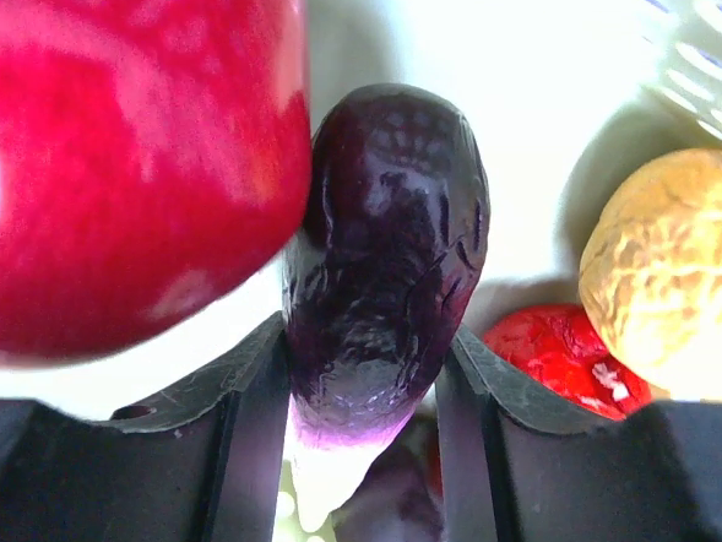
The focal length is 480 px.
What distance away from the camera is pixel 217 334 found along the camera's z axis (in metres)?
0.164

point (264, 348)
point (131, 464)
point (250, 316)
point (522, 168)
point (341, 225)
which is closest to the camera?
point (131, 464)

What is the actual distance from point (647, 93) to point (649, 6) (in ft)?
0.073

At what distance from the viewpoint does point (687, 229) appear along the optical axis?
10.6 centimetres

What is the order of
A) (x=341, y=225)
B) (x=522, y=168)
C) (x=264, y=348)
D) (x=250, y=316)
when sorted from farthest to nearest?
(x=250, y=316) > (x=522, y=168) > (x=264, y=348) > (x=341, y=225)

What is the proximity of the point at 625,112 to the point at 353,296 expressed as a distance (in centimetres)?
9.8

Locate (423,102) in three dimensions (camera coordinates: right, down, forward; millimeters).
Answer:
(11, -29, 82)

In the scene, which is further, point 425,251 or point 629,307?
point 629,307

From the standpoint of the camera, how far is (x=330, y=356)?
0.097m

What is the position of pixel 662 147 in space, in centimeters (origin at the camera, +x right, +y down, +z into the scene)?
(8.8, -3.6, 13.7)

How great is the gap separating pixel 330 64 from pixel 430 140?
4.8 cm

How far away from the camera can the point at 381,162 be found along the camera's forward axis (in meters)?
0.077

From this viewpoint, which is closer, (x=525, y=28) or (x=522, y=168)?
(x=525, y=28)

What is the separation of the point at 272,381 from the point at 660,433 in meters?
0.069

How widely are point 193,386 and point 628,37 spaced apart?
0.420 feet

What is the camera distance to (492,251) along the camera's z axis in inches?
6.09

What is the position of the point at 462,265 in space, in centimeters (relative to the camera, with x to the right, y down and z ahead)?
(1.9, -0.1, 8.8)

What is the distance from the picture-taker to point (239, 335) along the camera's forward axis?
165 millimetres

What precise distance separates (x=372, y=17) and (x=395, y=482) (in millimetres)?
143

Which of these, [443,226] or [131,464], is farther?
[443,226]

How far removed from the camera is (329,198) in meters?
0.079

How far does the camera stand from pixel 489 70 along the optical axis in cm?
11.9

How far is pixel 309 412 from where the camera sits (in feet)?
0.309
